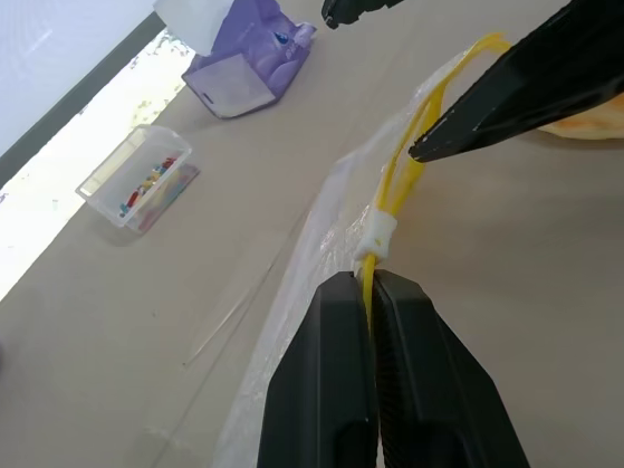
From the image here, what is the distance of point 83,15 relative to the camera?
662 mm

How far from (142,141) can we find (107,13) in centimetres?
36.4

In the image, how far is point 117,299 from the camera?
1.144 feet

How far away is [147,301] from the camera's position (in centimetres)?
32.2

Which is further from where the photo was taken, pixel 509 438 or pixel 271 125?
pixel 271 125

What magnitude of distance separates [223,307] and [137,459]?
92mm

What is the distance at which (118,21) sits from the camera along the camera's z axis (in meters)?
0.693

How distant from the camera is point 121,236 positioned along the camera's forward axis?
422 mm

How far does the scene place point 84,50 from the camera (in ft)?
2.197

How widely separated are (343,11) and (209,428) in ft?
0.629

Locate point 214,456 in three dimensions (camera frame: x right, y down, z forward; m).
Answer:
(-0.045, 0.104, 0.202)

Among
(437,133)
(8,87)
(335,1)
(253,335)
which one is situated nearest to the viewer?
(437,133)

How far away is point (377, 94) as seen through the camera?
1.079 feet

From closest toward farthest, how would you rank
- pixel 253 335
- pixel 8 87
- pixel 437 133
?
pixel 437 133 → pixel 253 335 → pixel 8 87

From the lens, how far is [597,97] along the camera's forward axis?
8.7 centimetres

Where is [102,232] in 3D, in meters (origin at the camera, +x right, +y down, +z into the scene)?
(-0.214, -0.001, 0.452)

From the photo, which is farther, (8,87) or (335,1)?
(8,87)

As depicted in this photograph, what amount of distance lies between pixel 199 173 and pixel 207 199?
0.168 ft

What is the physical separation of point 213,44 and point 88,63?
37.8 cm

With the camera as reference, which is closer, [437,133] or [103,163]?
[437,133]

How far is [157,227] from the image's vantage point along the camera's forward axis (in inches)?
15.49

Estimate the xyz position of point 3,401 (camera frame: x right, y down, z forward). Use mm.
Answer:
(-240, 131, 340)

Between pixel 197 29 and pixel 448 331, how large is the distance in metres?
0.403
